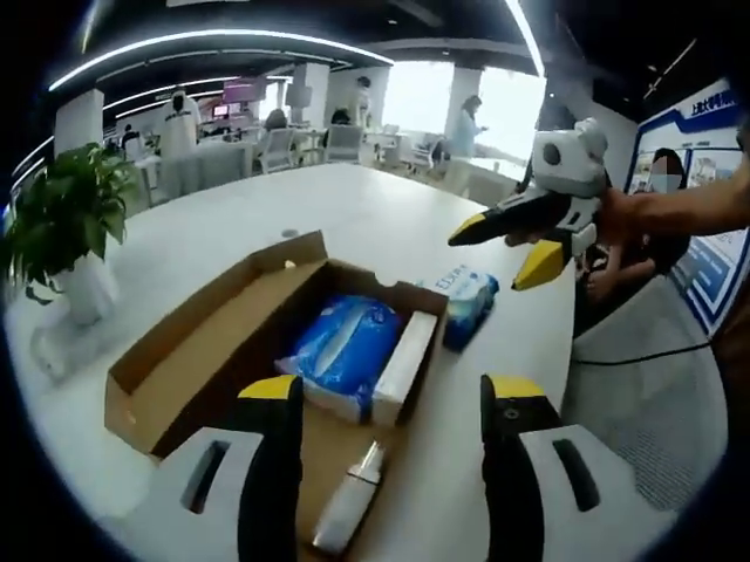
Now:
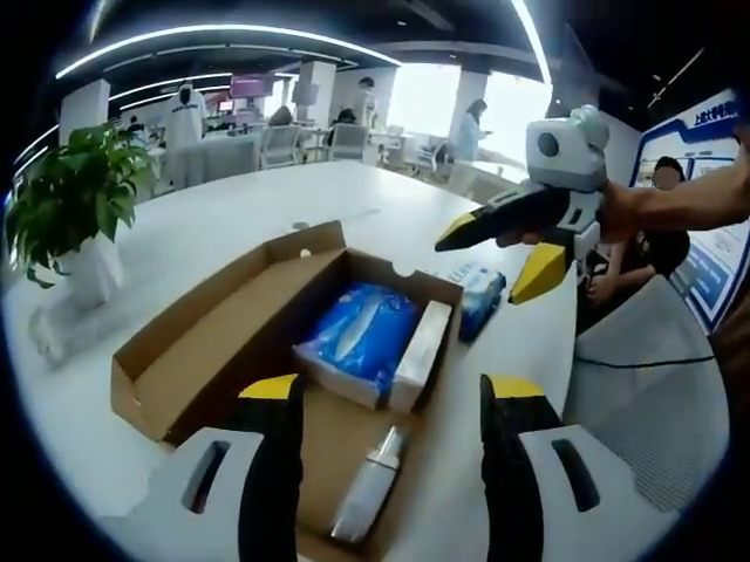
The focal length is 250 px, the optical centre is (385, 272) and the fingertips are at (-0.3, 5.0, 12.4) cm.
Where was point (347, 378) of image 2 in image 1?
[327, 394]
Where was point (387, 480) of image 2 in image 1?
[367, 494]
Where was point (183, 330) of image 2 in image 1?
[173, 345]
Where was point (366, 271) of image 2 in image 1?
[348, 282]
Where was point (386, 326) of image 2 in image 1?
[367, 340]
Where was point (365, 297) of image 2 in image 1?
[347, 310]
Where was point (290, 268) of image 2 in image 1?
[274, 280]
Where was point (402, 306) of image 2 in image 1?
[385, 318]
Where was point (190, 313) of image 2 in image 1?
[179, 327]
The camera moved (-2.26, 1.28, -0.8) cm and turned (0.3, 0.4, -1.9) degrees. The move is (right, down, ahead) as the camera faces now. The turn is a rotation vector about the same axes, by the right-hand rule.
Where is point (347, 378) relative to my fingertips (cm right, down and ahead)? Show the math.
Same point in image 1: (327, 394)
Lens distortion: too large to triangulate
Estimated depth ≈ 21.1 cm
Right of the camera ≈ -3.5 cm
Down from the camera ≈ 9.7 cm
Offset = (right, down, depth) - fingertips = (-3.5, 9.7, 21.1) - (-0.3, 5.0, 12.4) = (-3.2, 4.7, 8.7) cm
If I closed now, would that point be between the fingertips? no
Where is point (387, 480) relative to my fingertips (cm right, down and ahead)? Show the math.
Same point in image 1: (367, 494)
Lens distortion: too large to triangulate
Estimated depth ≈ 14.6 cm
Right of the camera ≈ 0.1 cm
Down from the camera ≈ 16.5 cm
Offset = (right, down, depth) - fingertips = (0.1, 16.5, 14.6) - (-0.3, 5.0, 12.4) = (0.4, 11.5, 2.2) cm
If I closed now, would that point be between the fingertips? no
